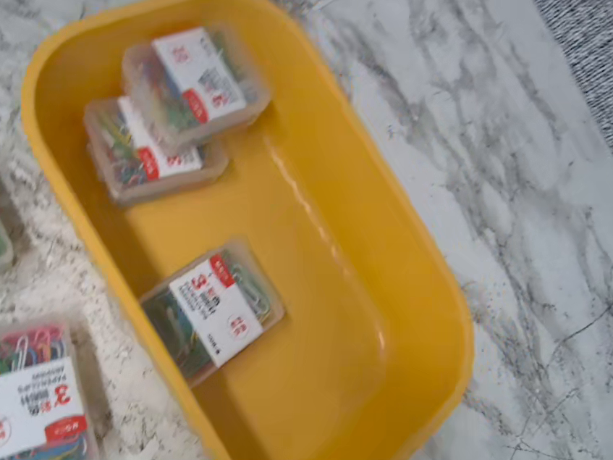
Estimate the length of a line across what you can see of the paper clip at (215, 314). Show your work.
Real span ≈ 5.0 cm
Opposite edges: (185, 267), (240, 352)
Span in pixels = √((240 - 185)² + (352 - 267)²) = 101 px
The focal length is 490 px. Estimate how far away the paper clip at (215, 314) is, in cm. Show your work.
Distance from the camera = focal length · real span / span in pixels = 490 · 5.0 / 101 = 24.3 cm
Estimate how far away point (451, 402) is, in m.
0.25
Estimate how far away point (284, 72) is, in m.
0.29
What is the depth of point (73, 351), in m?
0.23
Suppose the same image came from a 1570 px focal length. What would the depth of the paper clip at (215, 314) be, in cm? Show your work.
Distance from the camera = focal length · real span / span in pixels = 1570 · 5.0 / 101 = 77.7 cm
